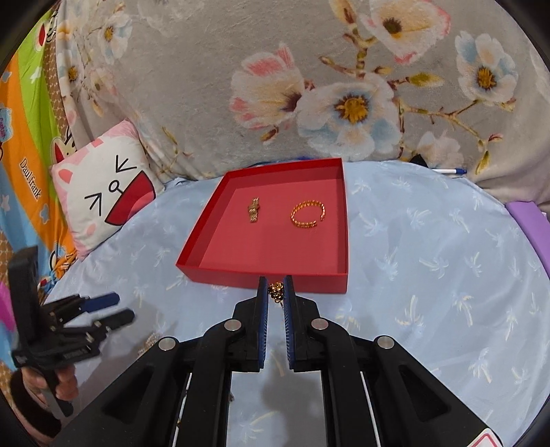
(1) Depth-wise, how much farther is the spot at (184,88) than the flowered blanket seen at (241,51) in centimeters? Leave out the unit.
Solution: 8.4
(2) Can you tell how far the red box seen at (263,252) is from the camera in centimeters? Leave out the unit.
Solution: 33.1
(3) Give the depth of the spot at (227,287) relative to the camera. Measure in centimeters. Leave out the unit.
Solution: 30.1
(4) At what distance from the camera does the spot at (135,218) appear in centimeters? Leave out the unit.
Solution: 52.0
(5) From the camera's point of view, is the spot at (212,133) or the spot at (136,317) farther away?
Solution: spot at (212,133)
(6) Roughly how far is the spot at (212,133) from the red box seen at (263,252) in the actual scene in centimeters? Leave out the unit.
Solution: 35.1
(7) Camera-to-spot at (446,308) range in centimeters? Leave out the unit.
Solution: 19.3
